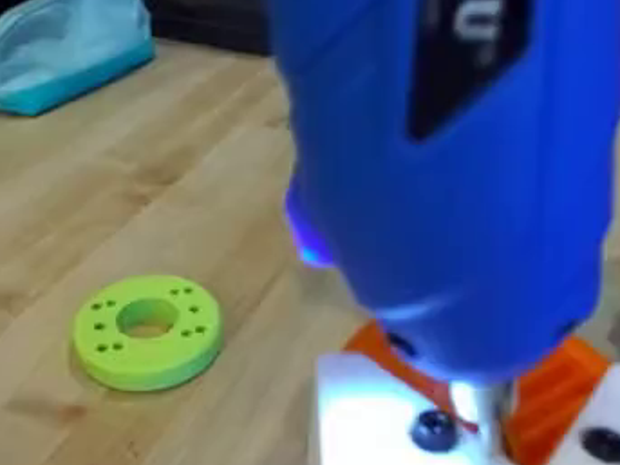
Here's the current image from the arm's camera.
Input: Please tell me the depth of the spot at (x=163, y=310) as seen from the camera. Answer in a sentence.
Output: Along the camera's viewing axis, the spot at (x=163, y=310) is 0.408 meters out.
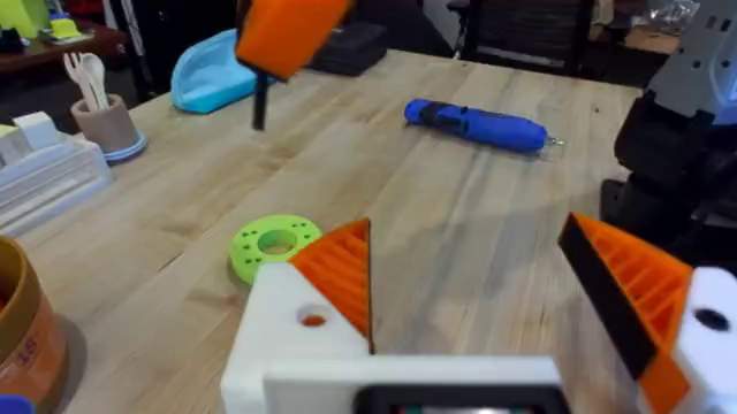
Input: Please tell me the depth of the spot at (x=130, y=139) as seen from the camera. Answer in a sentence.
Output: Along the camera's viewing axis, the spot at (x=130, y=139) is 0.547 meters out.
